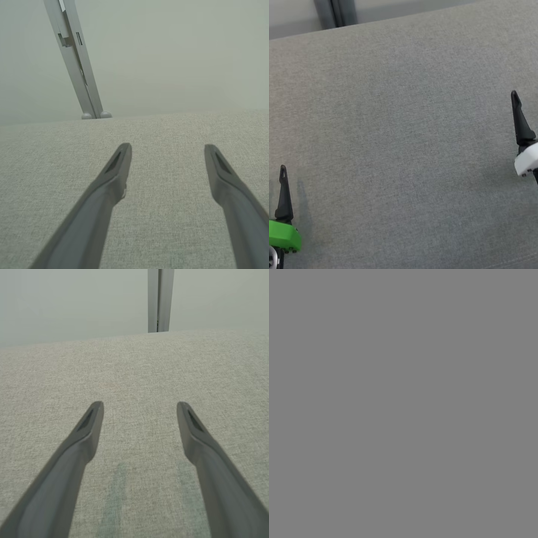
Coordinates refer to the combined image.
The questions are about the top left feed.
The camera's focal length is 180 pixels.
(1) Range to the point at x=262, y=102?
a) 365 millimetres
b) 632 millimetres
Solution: b
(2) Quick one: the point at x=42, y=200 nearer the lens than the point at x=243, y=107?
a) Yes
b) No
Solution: a
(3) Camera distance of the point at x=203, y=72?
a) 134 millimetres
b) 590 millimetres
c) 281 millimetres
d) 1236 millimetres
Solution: b
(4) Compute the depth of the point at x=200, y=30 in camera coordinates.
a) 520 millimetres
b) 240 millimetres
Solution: a
